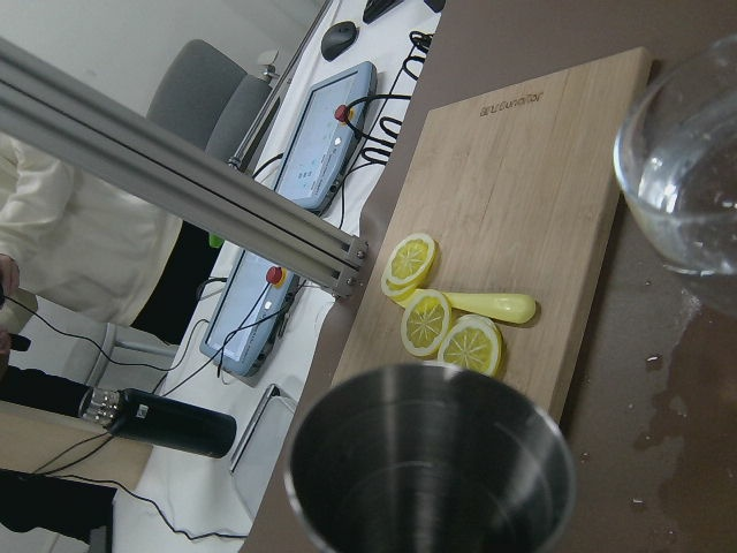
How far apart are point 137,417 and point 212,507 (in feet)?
0.625

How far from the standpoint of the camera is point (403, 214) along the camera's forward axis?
21.79 inches

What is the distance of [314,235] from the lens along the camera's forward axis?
1.837 ft

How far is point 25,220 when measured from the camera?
3.897 ft

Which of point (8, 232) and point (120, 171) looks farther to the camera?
point (8, 232)

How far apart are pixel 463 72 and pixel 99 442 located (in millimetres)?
920

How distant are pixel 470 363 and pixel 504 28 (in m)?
0.384

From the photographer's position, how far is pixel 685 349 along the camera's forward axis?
31.8 cm

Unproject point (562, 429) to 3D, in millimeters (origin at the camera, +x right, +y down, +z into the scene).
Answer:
(128, 99, 355)

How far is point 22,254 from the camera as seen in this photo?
47.32 inches

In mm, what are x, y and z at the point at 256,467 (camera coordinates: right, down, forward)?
(-153, 255, 728)

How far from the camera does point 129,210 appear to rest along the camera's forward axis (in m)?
1.313

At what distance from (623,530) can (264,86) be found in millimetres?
2128

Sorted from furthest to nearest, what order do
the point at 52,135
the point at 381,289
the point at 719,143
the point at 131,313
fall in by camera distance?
the point at 131,313 > the point at 381,289 > the point at 52,135 > the point at 719,143

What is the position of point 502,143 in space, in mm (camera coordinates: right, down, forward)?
(121, -123, 484)

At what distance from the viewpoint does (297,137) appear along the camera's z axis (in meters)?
1.095

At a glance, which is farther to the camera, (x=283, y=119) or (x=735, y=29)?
(x=283, y=119)

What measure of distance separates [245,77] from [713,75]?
7.287ft

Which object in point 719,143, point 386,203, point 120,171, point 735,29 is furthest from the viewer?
point 386,203

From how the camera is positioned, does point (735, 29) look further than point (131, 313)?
No

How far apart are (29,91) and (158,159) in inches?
4.05

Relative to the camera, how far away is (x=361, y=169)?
2.928 feet

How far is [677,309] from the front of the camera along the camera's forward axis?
33.0 centimetres
